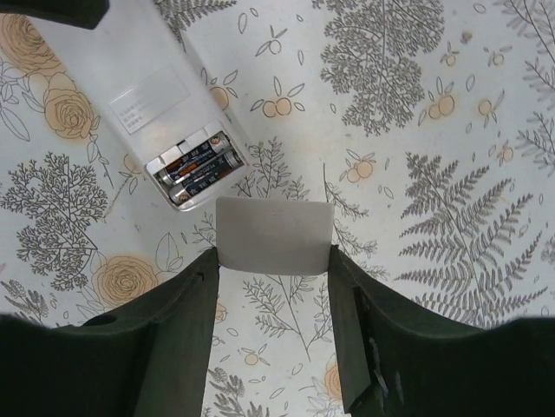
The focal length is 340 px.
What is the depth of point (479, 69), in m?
0.194
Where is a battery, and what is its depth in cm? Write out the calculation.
Pixel: (224, 164)
Opposite edges: (170, 198), (237, 155)
Size in pixels = sqrt((237 - 170)^2 + (198 - 155)^2) = 80 px
Physical size: about 4.5 cm
Depth = focal length * physical size / size in pixels = 340 * 4.5 / 80 = 19.1 cm
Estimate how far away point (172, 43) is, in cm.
16.6
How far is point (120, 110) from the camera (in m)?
0.171
